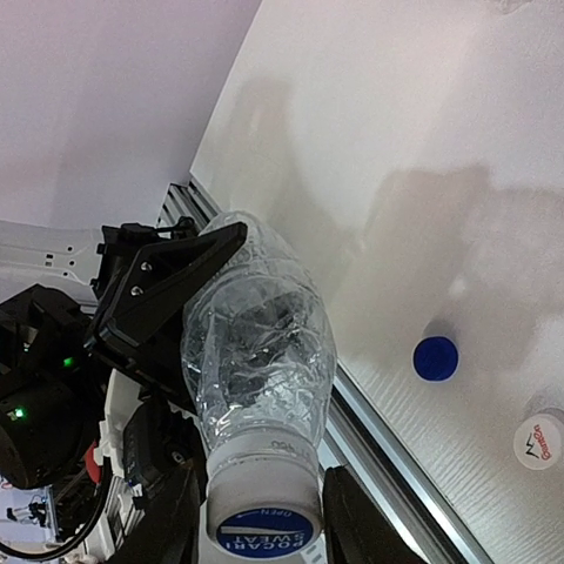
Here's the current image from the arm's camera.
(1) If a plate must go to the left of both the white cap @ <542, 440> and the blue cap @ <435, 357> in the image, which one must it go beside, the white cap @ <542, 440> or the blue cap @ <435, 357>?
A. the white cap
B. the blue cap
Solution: B.
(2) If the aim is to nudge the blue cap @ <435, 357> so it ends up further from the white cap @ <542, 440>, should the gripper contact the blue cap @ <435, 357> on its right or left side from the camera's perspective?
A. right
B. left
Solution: A.
